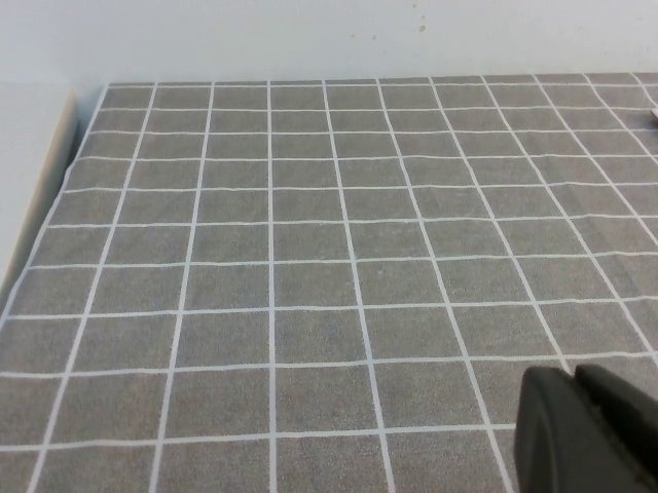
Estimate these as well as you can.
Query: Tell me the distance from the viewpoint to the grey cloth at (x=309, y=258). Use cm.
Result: 38.2 cm
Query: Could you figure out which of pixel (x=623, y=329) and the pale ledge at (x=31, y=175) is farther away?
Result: the pale ledge at (x=31, y=175)
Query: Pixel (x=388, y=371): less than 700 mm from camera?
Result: yes
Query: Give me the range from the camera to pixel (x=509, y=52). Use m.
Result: 0.584 m
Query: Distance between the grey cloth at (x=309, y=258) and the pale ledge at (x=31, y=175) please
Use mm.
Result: 217 mm
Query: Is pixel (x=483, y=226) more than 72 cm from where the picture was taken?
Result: no
